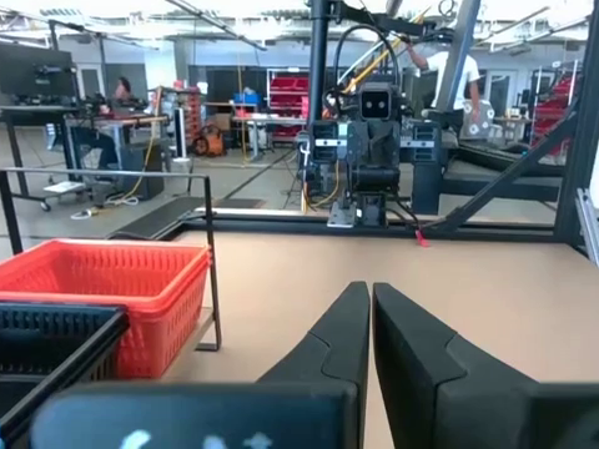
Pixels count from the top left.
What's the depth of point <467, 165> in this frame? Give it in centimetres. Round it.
108 cm.

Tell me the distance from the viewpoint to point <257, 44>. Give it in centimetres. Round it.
The depth is 394 cm.

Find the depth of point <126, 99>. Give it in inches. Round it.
Maybe 160 in.

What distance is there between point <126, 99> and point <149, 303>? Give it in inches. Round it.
Roughly 168 in in a straight line.

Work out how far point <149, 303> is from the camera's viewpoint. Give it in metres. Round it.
I'd estimate 0.29 m.

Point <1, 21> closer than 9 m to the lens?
Yes.

